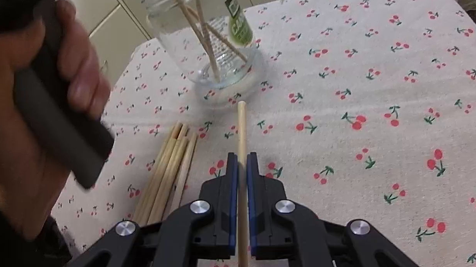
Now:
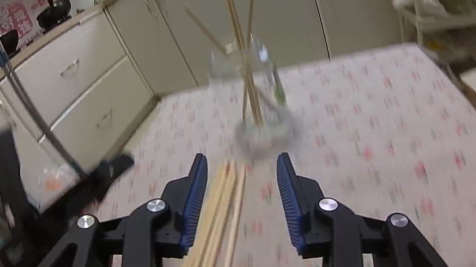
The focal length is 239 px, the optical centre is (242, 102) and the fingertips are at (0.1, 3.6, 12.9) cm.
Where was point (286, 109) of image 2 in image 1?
[257, 52]
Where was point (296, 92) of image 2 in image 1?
[274, 29]
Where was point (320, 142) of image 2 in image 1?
[296, 93]
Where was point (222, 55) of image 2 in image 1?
out of view
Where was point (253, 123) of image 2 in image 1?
[213, 72]
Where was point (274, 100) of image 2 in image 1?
[232, 40]
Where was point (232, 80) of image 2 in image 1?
[182, 19]
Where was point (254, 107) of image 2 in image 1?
[208, 53]
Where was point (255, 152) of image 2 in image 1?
[213, 108]
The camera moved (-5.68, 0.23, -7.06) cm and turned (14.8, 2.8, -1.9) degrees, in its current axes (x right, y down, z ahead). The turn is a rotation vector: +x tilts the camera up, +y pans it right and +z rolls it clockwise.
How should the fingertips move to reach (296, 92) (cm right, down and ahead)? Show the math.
Match in image 1: (274, 29)
Lens distortion: small
Corrected for the turn = (274, 29) rotated by (-14.8, -2.8, 1.9) degrees = (262, 94)
Shift in x = 262 − 296 = -34 px
Pixels from centre = 262 − 242 = 20 px
Depth = (focal length × move right − pixels from centre × move ahead) / shift = (239 × (-5.68) − 20 × (-7.06)) / (-34) = (-1357.52 − (-141.2)) / (-34) = -1216.32 / (-34) = 35.8 cm
Right of the camera = (x − centre x) × depth / focal length = (296 − 242) × 35.8 / 239 = 8.1 cm
Down from the camera = (y − centre y) × depth / focal length = (92 − 102) × 35.8 / 239 = -1.5 cm
Offset = (right, down, depth) − fingertips = (8.1, -1.5, 35.8) − (0.1, 3.6, 12.9) = (8.0, -5.1, 22.9) cm
Between the fingers? no
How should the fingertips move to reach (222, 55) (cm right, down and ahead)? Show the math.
Match in image 1: out of view, so can't triangulate
Estimated depth ≈ 26.9 cm
Right of the camera ≈ -2.3 cm
Down from the camera ≈ -5.5 cm
Offset = (right, down, depth) − fingertips = (-2.3, -5.5, 26.9) − (0.1, 3.6, 12.9) = (-2.4, -9.1, 14.0) cm
Between the fingers? no
